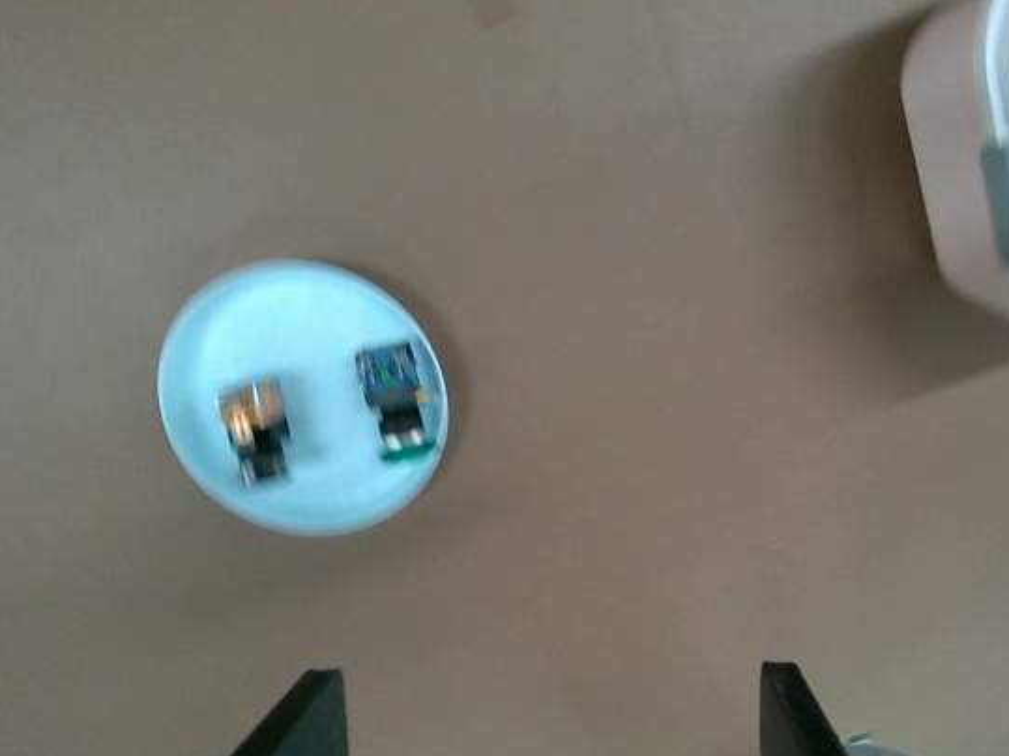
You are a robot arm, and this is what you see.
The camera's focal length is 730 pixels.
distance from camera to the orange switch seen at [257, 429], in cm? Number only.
46.3
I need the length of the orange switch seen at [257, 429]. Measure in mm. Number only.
64
